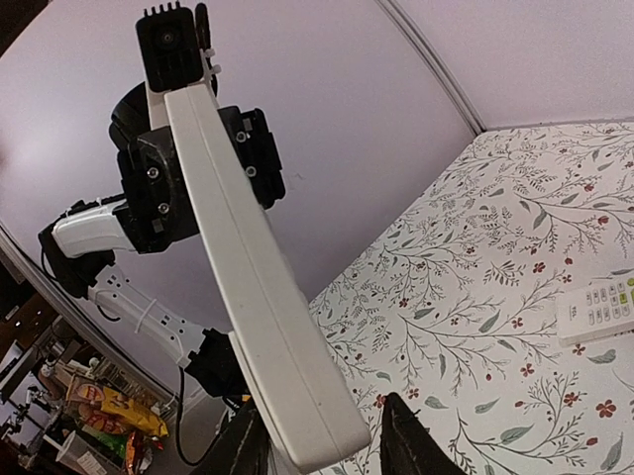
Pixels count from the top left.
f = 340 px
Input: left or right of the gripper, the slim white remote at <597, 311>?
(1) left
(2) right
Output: (2)
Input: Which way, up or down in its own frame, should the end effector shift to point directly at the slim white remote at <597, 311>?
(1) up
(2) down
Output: (2)
